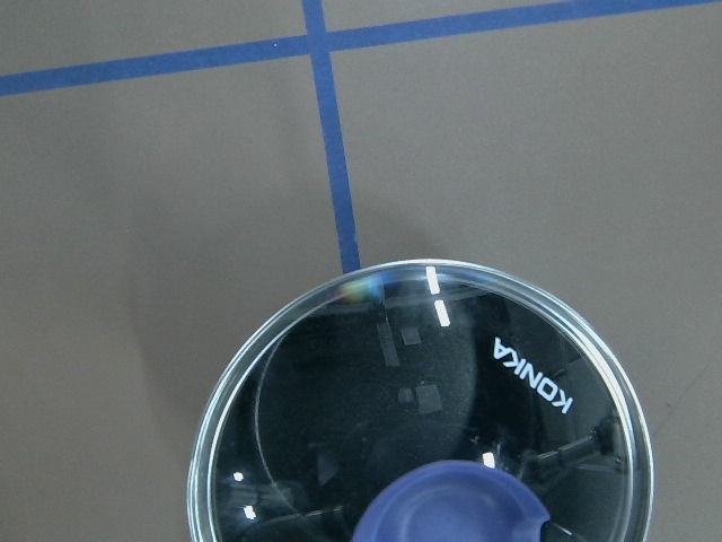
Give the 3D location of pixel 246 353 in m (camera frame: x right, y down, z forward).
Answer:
(-0.046, 0.032, 0.208)

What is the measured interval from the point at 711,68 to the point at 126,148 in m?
0.316

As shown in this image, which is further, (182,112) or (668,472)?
(668,472)

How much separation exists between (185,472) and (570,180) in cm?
26.1

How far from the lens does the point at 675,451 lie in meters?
0.296

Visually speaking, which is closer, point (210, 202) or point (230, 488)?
point (230, 488)

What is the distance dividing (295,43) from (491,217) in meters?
0.138

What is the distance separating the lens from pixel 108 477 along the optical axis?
0.279m

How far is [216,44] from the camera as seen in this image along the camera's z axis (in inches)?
10.62

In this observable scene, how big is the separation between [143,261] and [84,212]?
39mm

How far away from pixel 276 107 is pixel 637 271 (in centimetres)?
21.5

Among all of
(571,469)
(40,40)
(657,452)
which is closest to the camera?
(571,469)

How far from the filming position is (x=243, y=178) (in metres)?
0.274

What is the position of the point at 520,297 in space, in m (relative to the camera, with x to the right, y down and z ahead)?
(0.068, 0.010, 0.221)

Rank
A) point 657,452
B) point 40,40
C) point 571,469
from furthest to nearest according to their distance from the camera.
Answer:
point 657,452 → point 40,40 → point 571,469

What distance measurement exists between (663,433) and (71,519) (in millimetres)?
329

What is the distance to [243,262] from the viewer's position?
0.277 m

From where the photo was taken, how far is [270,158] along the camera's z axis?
27.4 centimetres

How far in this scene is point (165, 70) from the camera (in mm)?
269

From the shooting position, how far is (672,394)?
0.294 metres

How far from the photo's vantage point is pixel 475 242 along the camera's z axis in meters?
0.283

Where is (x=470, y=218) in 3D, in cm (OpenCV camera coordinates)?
(5.9, -2.9, 28.2)

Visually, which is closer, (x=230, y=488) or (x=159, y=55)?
(x=230, y=488)
